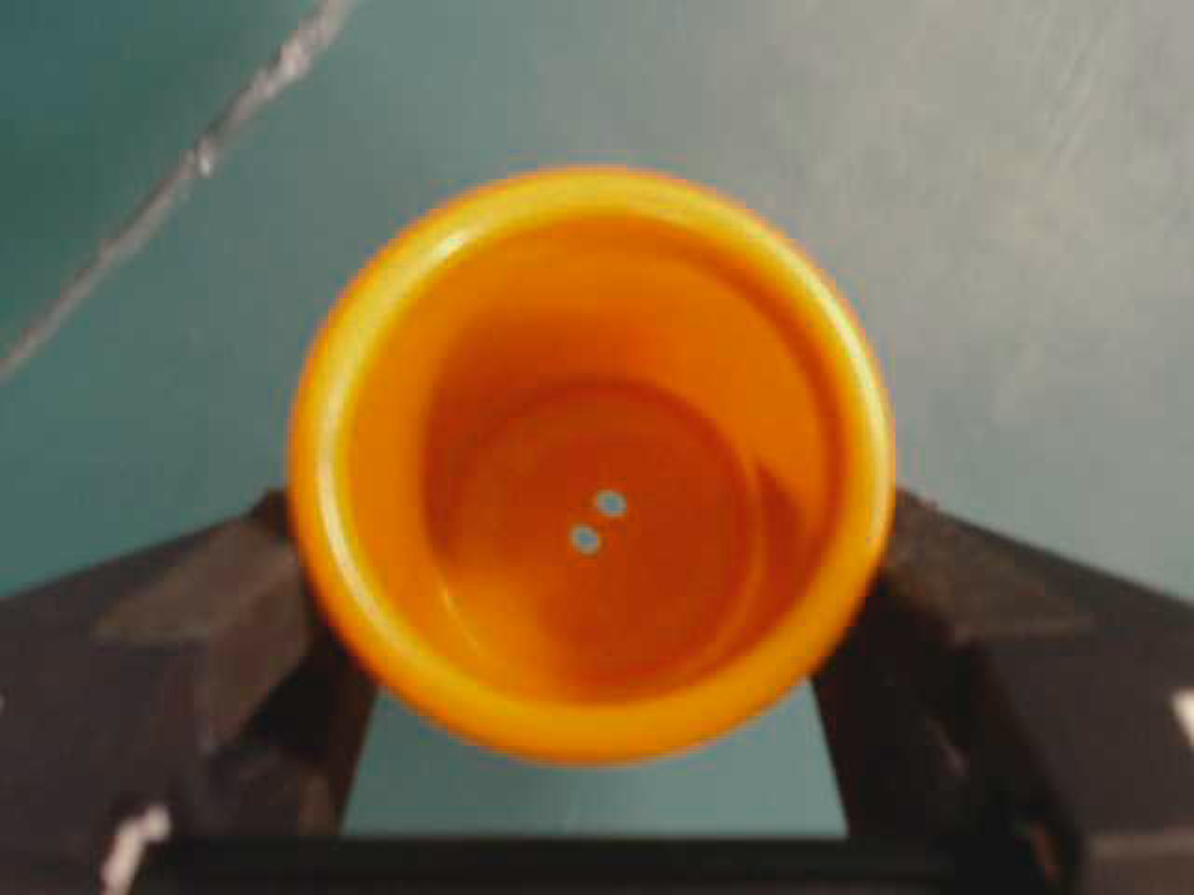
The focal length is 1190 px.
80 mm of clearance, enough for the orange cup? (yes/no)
yes
